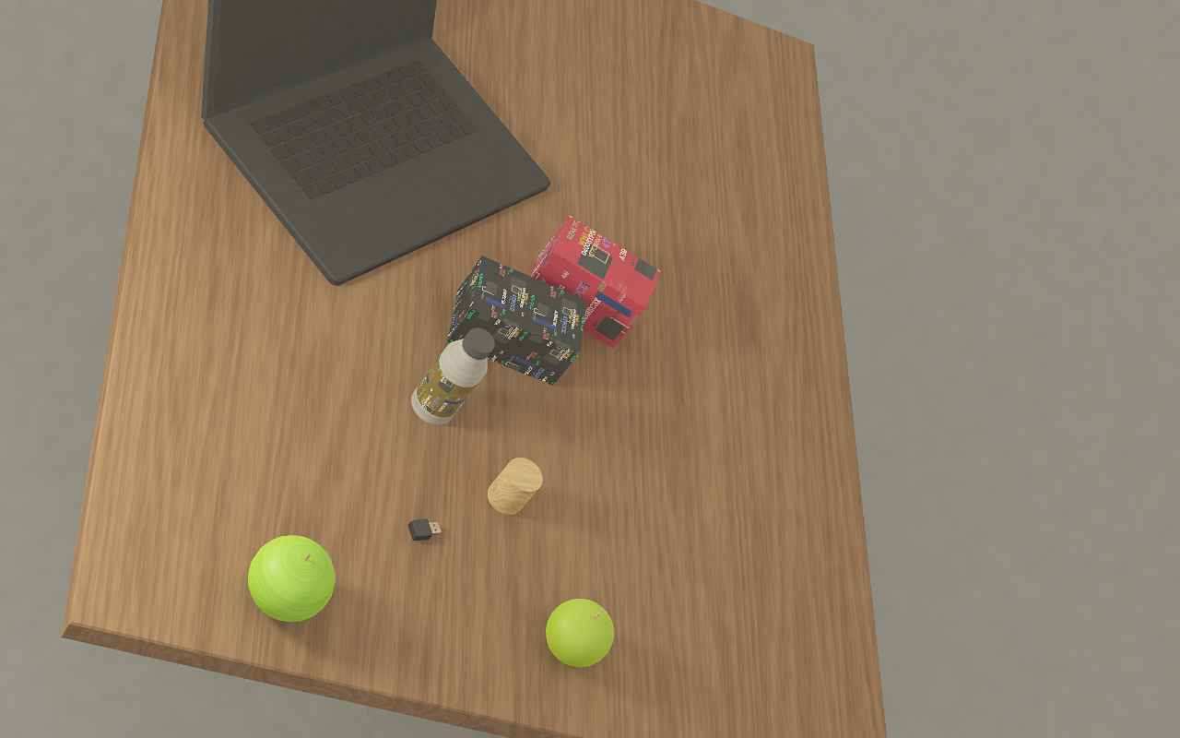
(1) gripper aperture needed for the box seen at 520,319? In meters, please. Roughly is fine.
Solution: about 0.1 m
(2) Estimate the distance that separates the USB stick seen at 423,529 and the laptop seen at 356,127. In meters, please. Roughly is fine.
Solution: about 0.5 m
